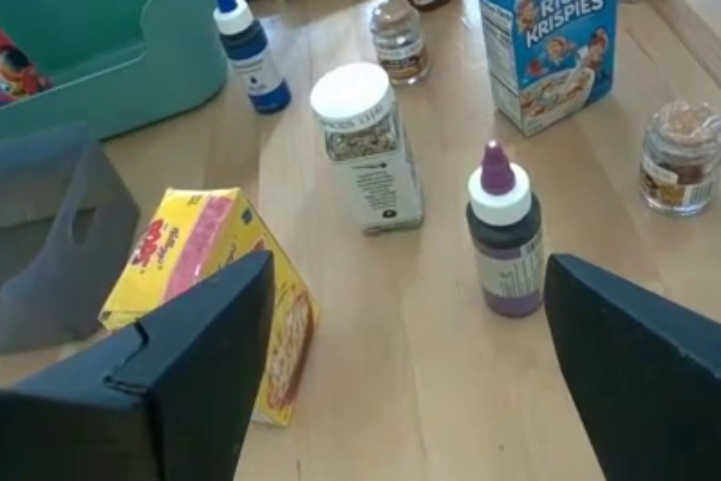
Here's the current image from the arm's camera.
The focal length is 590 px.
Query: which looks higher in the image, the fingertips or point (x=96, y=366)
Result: The fingertips
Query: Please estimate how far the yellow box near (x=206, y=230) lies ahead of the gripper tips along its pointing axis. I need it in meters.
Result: 0.138
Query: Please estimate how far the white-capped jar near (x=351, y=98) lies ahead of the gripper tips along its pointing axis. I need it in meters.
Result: 0.217
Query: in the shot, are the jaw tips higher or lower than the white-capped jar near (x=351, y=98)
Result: Lower
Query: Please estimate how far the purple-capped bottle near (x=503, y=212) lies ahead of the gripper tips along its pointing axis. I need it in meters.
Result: 0.146
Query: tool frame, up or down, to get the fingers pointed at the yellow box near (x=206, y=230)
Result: down
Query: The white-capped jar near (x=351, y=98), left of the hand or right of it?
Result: left
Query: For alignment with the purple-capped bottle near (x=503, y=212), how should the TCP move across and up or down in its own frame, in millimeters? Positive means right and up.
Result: 56, -50
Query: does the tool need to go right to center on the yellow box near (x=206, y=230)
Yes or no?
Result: No
